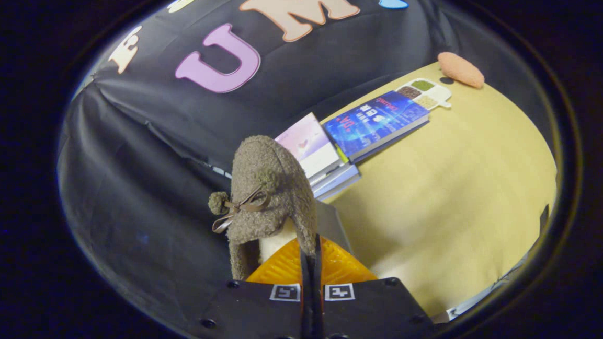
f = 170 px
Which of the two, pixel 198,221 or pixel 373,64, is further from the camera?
Pixel 198,221 lies farther out.
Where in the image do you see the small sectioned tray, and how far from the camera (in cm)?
424,92, 39.6 centimetres
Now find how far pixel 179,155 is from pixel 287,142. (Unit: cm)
Somewhere around 60.9 centimetres.
